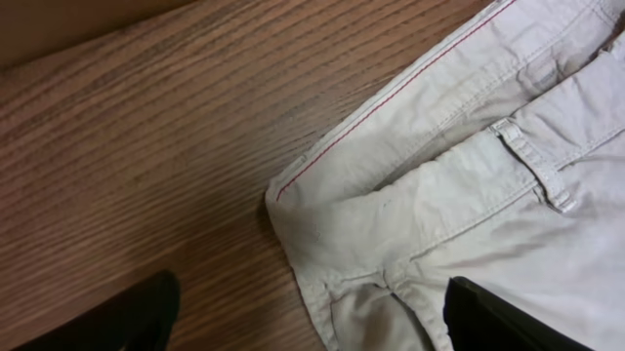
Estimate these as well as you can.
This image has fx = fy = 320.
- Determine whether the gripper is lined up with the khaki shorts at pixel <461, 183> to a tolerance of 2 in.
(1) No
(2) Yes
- 1
